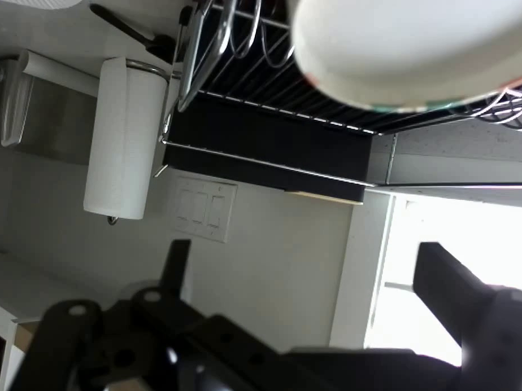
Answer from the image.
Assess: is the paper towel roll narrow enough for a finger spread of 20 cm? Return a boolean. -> True
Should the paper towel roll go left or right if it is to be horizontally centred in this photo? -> Right
